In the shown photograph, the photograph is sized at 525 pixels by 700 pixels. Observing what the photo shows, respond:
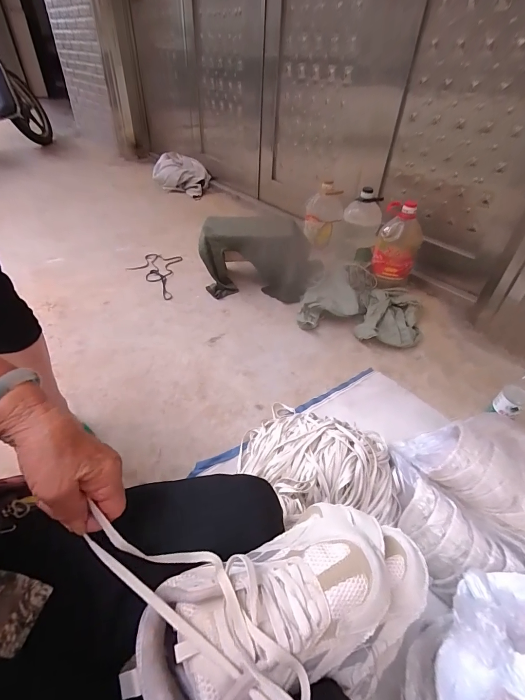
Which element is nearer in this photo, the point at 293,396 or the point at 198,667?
the point at 198,667

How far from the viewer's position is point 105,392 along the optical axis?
95.9 cm

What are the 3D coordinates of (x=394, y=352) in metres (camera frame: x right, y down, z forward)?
(0.432, 0.007, 1.116)

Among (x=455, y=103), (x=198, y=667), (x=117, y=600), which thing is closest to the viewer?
(x=198, y=667)

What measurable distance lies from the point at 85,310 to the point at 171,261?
425 millimetres

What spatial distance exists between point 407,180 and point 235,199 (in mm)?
1058

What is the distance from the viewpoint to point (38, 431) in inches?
10.14

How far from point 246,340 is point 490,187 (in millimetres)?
985

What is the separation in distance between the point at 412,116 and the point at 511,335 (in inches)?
34.42

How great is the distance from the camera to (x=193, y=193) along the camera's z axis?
6.896 feet

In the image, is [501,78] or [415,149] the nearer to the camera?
[501,78]

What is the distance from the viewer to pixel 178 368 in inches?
42.98

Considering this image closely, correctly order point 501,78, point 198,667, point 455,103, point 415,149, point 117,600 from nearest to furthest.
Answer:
point 198,667, point 117,600, point 501,78, point 455,103, point 415,149

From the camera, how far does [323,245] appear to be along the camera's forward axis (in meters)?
1.489

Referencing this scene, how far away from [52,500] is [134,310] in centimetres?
114.3

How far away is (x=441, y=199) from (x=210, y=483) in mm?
1389

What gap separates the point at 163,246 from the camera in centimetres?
160.6

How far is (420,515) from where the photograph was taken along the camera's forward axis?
61.9 centimetres

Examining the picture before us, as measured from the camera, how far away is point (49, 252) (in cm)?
156.1

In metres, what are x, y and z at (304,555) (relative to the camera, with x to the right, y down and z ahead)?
(0.038, 0.187, 0.310)

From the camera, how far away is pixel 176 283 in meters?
1.409

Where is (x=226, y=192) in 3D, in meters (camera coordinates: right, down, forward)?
(-0.223, -0.972, 2.101)
